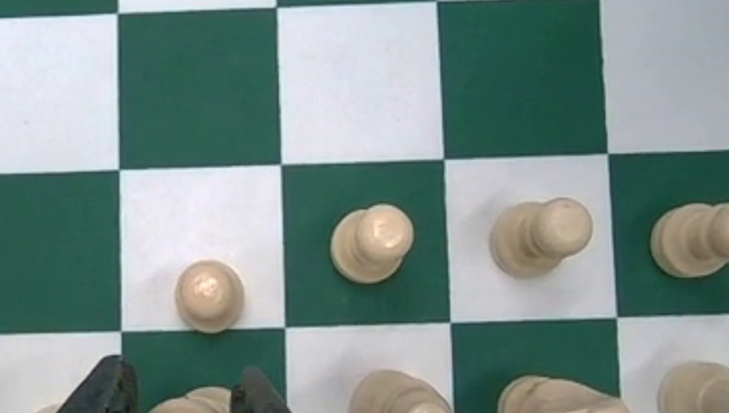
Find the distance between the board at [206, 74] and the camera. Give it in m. 0.199m
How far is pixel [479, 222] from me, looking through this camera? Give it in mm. 203mm
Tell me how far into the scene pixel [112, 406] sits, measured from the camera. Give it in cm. 11.4cm
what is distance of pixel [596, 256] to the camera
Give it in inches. 8.1in
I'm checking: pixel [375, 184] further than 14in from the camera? no
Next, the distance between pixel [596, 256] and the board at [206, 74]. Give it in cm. 9.7cm
